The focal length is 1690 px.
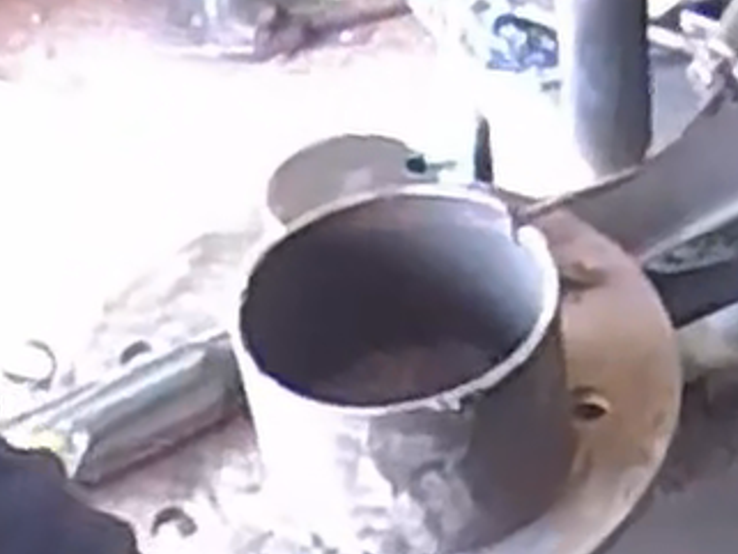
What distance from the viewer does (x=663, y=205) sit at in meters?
0.775

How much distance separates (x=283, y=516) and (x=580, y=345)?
0.432 ft

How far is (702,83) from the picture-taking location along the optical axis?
2.744ft

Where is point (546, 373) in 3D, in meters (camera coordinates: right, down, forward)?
(0.059, 0.032, 0.564)

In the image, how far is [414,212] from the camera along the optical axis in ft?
2.017

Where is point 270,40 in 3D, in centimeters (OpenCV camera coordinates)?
(-13.9, -33.3, 237.8)

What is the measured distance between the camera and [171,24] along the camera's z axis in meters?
2.466

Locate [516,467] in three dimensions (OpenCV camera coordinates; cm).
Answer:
(5.1, 6.5, 57.9)

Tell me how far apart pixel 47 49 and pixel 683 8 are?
1724 millimetres

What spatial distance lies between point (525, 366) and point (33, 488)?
246 millimetres

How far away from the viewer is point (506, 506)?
0.588m

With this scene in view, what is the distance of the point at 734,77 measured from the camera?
2.647 feet

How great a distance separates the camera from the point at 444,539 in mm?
583

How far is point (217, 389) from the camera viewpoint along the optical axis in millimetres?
646

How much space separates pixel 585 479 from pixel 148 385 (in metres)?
0.171

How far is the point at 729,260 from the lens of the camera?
2.596 ft
